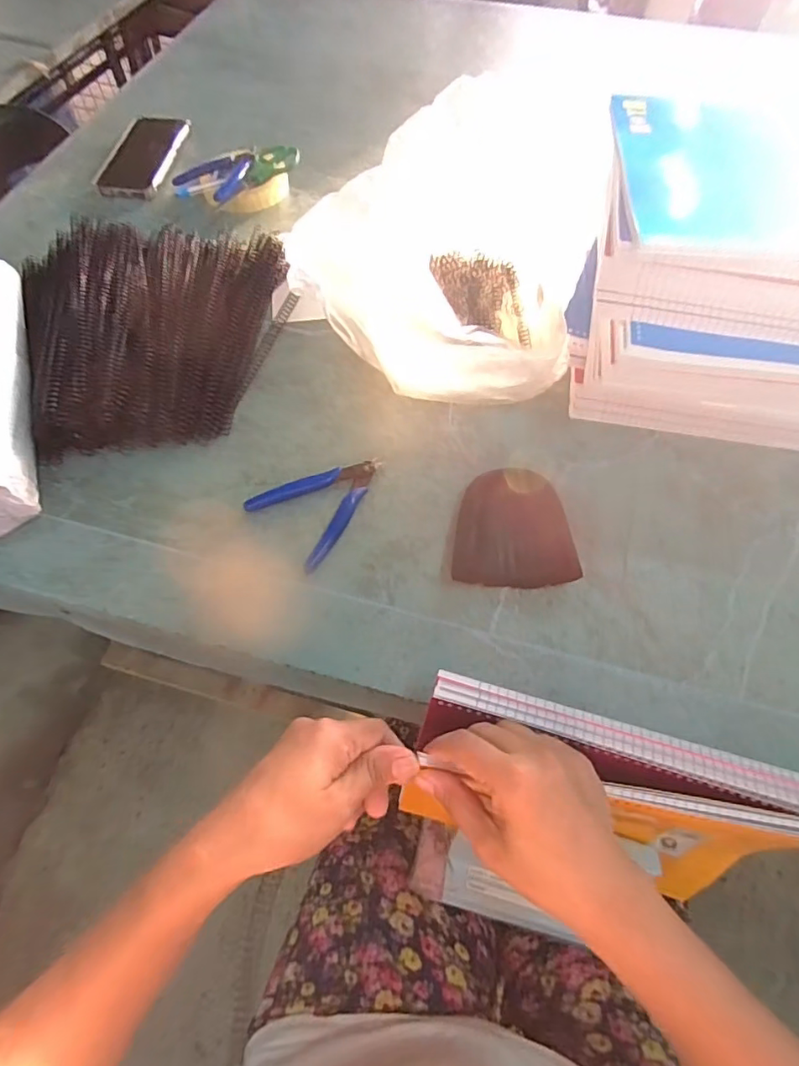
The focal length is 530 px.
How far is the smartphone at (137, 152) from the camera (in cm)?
72.2
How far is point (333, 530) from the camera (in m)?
0.458
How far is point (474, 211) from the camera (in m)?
0.468
